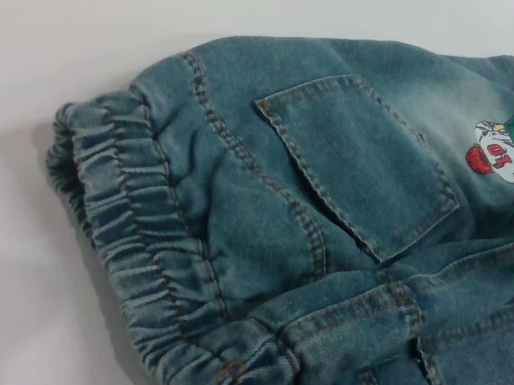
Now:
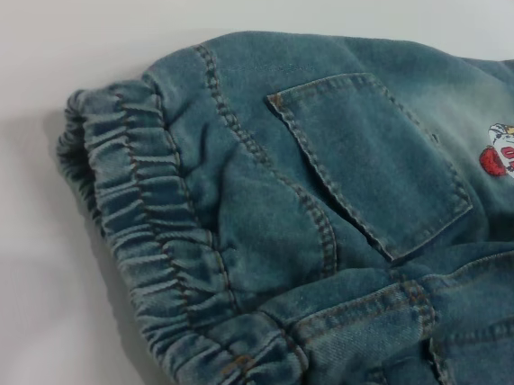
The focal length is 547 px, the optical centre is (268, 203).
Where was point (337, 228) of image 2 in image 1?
[325, 233]
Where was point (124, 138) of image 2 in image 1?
[113, 151]
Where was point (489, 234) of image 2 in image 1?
[475, 232]
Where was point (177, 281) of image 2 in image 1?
[168, 291]
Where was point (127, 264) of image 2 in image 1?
[118, 276]
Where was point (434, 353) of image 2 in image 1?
[421, 350]
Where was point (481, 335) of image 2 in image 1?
[467, 331]
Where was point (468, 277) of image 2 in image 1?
[454, 276]
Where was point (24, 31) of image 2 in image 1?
[11, 44]
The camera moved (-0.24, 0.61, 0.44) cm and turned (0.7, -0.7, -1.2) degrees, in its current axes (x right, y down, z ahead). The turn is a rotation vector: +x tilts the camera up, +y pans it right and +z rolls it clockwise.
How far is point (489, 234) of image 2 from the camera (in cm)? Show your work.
Match in image 1: (475, 232)
Lens distortion: small
Corrected for the turn = (475, 232) rotated by (-0.7, 0.7, 1.2) degrees = (482, 243)
Disparity in y = 243 - 234 = 9 px, too small to triangulate
Depth: about 35.8 cm
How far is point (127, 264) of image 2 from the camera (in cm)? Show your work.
Match in image 1: (118, 276)
Lens distortion: small
Corrected for the turn = (118, 276) rotated by (-0.7, 0.7, 1.2) degrees = (123, 279)
Disparity in y = 279 - 264 = 15 px
Pixels from centre = 279 - 203 = 76 px
Depth = (focal length * move down - pixels from centre * move ahead) / disparity = (547 * 0.61 - 76 * 0.44) / 15 = (333.67 - 33.44) / 15 = 300.23 / 15 = 20.0 cm
